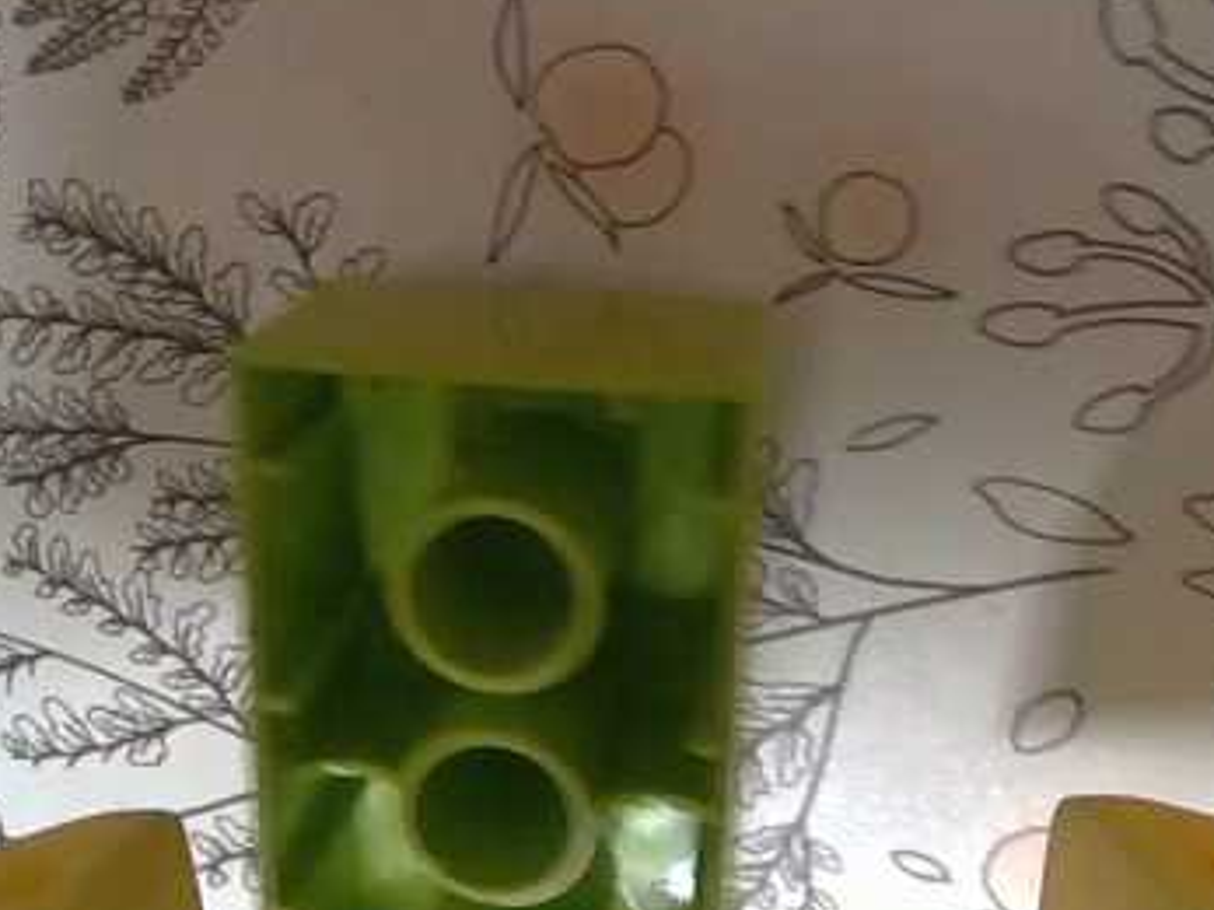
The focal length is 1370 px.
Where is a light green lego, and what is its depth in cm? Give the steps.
Location: (498, 477)
Opposite edges: (257, 733), (729, 733)
Size in pixels = 729 - 257 = 472 px
Actual size ≈ 3.0 cm
Distance from the camera = focal length × actual size / size in pixels = 1370 × 3.0 / 472 = 8.7 cm
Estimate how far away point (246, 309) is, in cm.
10.5
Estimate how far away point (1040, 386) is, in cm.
9.7
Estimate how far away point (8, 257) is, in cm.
10.8
